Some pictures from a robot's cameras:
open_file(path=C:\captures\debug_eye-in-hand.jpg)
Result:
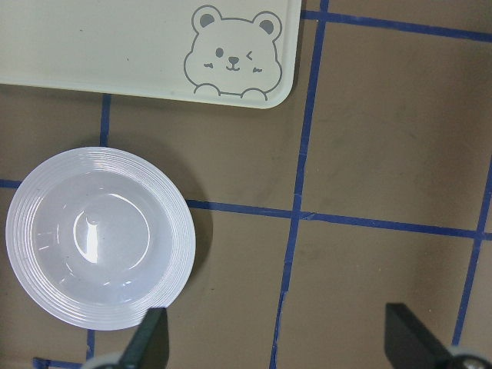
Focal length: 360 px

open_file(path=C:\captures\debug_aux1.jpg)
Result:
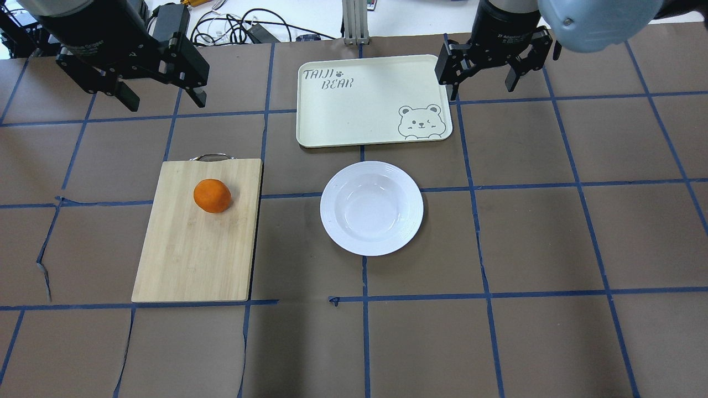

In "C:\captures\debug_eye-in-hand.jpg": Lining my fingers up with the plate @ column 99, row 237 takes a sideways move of 20 cm to the left.
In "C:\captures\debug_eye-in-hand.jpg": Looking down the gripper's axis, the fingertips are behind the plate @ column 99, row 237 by 28 cm.
